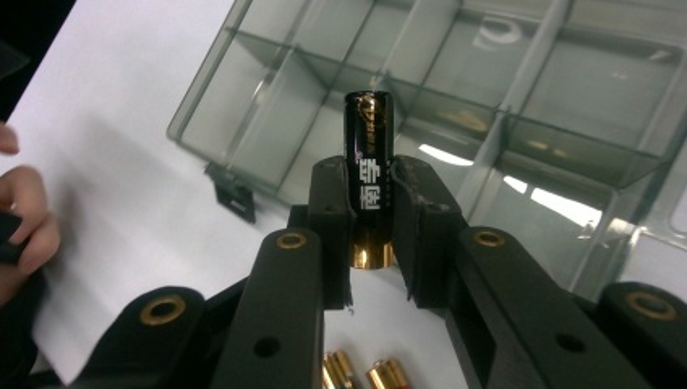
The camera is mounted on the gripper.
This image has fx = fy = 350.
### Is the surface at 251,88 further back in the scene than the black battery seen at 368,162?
yes

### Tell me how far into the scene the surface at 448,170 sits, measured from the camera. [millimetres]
160 mm

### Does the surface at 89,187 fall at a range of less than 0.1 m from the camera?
no

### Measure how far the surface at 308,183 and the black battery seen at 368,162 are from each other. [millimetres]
90 mm

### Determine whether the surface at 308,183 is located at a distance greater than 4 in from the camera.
yes

